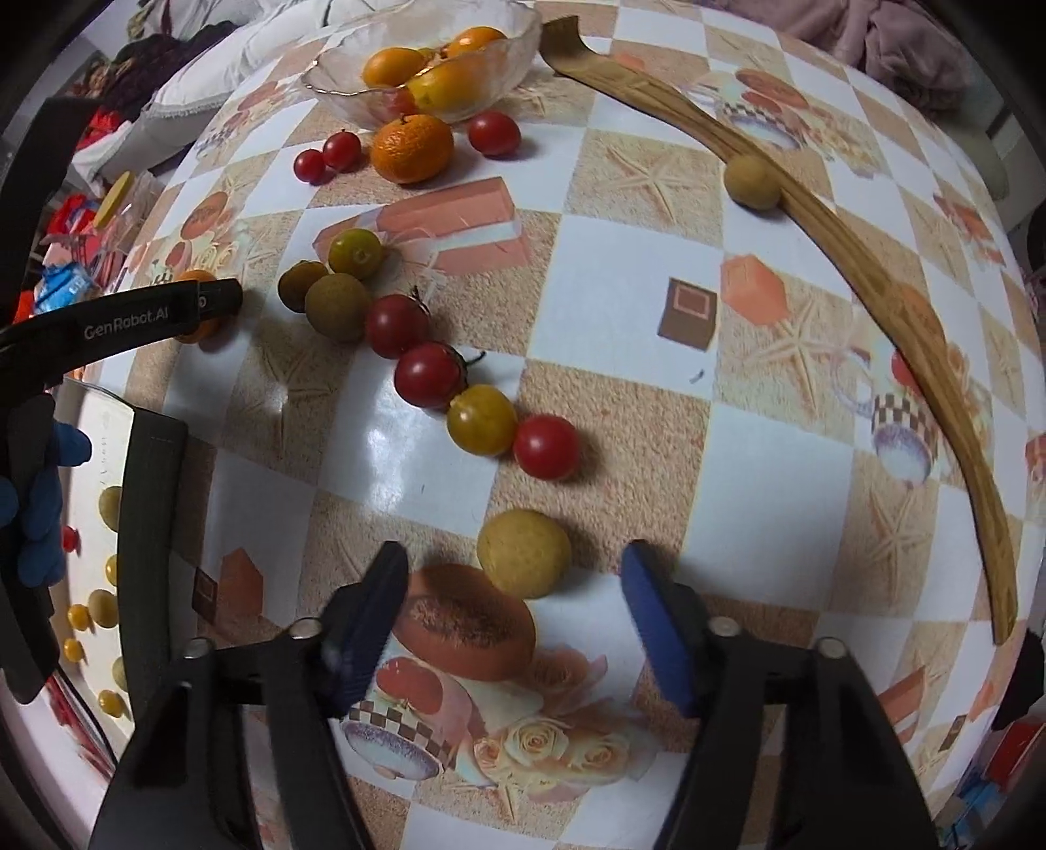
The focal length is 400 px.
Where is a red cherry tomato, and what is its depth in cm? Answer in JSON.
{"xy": [546, 446], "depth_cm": 11.6}
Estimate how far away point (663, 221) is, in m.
0.135
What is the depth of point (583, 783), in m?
0.113
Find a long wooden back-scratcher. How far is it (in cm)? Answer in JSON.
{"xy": [717, 134], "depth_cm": 12.9}
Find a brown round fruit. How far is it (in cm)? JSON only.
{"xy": [335, 302], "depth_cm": 12.8}
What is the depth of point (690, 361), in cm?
12.8
